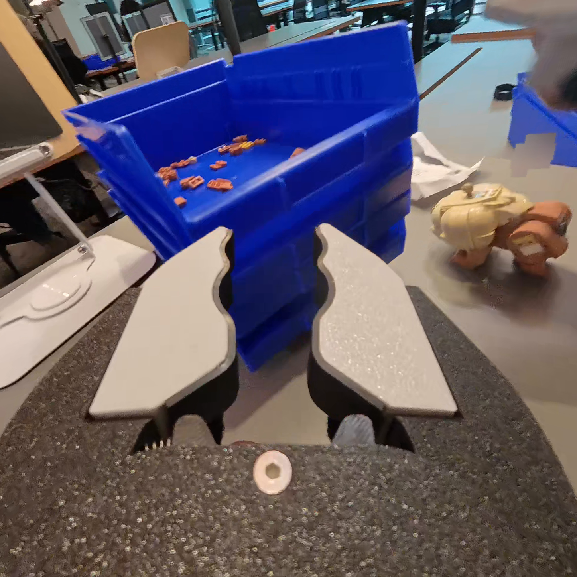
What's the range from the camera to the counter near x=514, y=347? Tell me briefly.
Along the camera's viewing axis, the counter near x=514, y=347 is 284 mm out.

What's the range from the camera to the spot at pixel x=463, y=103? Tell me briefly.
Along the camera's viewing axis, the spot at pixel x=463, y=103 is 840 mm out.

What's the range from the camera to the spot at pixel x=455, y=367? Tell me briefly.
Along the camera's viewing axis, the spot at pixel x=455, y=367 is 74 mm out.

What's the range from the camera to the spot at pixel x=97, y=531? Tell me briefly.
Along the camera's viewing axis, the spot at pixel x=97, y=531 is 47 mm out.

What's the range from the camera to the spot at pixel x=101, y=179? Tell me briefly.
Along the camera's viewing axis, the spot at pixel x=101, y=179 is 304 mm out.

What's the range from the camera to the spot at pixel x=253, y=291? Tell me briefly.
Along the camera's viewing axis, the spot at pixel x=253, y=291 is 222 mm out.

